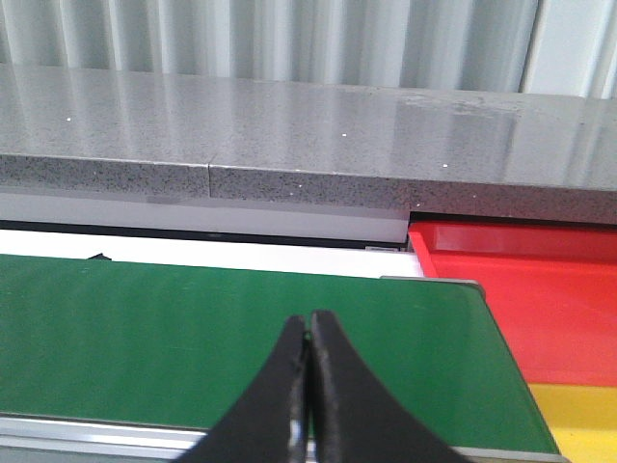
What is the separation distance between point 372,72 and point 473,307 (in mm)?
830

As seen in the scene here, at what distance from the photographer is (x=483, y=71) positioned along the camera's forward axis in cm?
103.4

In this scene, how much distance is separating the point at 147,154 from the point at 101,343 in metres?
0.289

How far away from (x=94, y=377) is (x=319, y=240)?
0.331 m

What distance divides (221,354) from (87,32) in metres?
1.034

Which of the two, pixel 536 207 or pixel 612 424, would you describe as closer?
pixel 612 424

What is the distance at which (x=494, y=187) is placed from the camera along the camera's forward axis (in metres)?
0.498

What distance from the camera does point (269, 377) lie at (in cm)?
8.3

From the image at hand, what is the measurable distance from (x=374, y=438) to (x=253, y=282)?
29.0 centimetres

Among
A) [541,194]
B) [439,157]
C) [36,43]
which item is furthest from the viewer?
[36,43]

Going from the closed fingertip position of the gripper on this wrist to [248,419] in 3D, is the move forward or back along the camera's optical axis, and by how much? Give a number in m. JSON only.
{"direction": "back", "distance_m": 0.045}

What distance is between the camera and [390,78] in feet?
3.498

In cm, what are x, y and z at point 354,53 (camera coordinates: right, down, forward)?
(10.8, -37.0, 105.9)

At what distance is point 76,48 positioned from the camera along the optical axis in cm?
108.1

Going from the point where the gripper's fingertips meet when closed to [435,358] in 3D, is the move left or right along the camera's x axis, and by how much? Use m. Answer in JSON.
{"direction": "right", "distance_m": 0.075}

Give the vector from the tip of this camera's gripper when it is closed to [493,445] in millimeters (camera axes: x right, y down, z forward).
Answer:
(87, 76, 114)

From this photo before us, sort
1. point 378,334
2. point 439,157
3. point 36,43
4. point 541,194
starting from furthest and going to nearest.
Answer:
point 36,43
point 439,157
point 541,194
point 378,334

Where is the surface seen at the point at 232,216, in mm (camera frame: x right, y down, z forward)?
(-83, -4, 544)

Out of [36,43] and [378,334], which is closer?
[378,334]

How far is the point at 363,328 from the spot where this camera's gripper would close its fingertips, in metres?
0.197

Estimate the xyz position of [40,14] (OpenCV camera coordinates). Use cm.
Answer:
(-59.3, -45.8, 106.8)

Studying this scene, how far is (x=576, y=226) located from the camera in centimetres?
52.7

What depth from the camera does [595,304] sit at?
1.541 ft

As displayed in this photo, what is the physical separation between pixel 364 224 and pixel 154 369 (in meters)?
0.324

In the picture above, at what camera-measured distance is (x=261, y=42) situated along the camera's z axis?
1.058 m

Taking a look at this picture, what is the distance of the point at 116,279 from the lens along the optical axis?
0.346 metres

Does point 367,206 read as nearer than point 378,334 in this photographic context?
No
